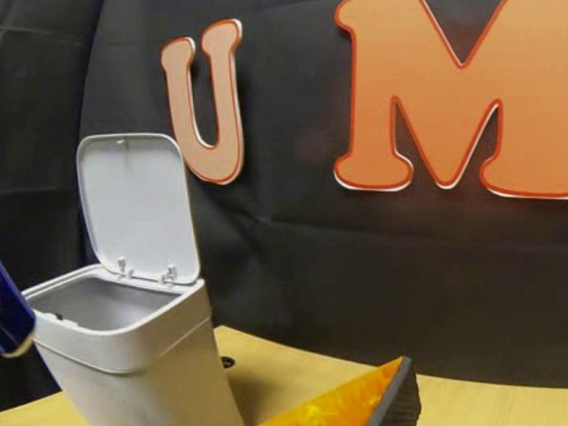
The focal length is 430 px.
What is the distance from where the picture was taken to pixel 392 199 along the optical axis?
21.86 inches

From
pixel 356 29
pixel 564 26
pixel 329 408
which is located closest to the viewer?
pixel 329 408

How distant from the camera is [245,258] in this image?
79.5 centimetres

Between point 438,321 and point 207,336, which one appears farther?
point 438,321

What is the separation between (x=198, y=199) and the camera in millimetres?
791

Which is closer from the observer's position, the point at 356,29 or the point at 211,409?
the point at 211,409

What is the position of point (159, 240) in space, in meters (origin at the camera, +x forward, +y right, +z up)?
(0.535, -0.169, -0.041)

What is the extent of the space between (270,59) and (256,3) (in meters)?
0.127

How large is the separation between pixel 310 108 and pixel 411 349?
1.491 feet

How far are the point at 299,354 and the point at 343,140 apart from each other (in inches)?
18.36

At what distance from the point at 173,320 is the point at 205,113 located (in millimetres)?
435

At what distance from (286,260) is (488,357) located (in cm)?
37.3

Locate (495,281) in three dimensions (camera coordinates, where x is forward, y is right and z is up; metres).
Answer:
(0.502, 0.274, -0.109)

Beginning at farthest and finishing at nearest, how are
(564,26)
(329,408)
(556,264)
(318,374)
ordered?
(318,374) → (556,264) → (564,26) → (329,408)

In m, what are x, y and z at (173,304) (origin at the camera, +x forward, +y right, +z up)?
(0.438, -0.129, -0.107)

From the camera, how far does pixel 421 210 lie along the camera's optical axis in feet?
1.746

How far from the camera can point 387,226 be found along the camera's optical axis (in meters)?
0.574

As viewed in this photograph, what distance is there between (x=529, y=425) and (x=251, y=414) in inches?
16.52

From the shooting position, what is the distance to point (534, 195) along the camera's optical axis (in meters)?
0.429

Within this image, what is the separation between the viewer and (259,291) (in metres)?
0.808

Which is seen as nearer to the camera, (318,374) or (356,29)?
(356,29)

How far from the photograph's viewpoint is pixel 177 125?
2.507ft

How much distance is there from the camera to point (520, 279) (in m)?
0.479
